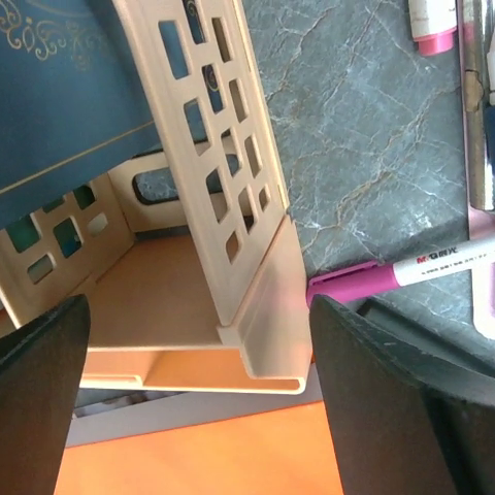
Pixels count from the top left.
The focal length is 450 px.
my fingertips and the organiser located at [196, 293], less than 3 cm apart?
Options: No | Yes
Yes
